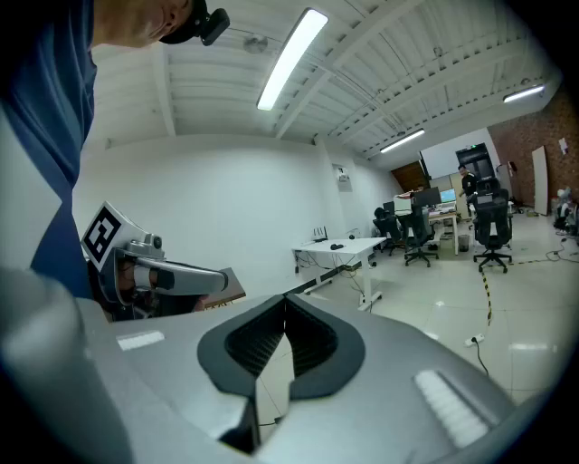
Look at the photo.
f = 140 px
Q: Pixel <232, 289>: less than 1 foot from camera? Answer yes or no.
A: no
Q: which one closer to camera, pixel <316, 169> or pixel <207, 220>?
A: pixel <207, 220>
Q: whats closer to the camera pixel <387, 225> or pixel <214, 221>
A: pixel <214, 221>
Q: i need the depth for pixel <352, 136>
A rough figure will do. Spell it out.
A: eight feet
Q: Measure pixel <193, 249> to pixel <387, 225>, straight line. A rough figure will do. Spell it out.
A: eleven feet
